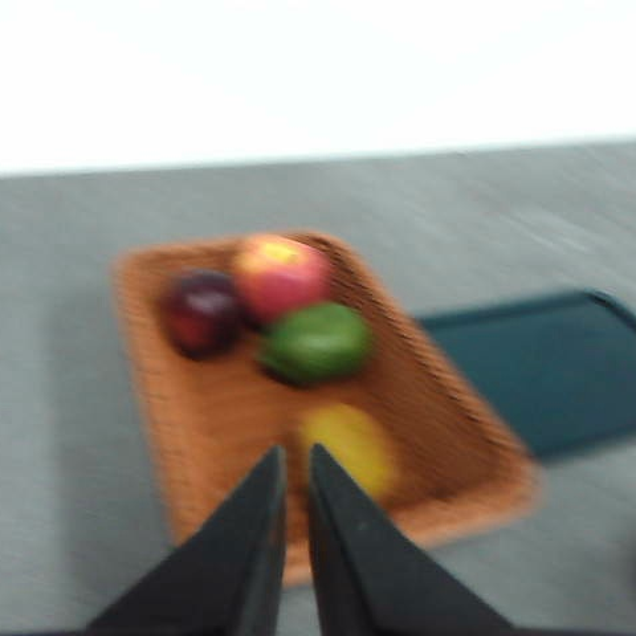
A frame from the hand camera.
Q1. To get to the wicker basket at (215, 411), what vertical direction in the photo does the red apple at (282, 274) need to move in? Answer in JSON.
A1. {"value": "down"}

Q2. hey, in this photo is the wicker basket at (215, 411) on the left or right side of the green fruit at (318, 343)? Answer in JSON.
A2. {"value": "left"}

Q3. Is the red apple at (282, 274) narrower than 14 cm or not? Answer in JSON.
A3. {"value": true}

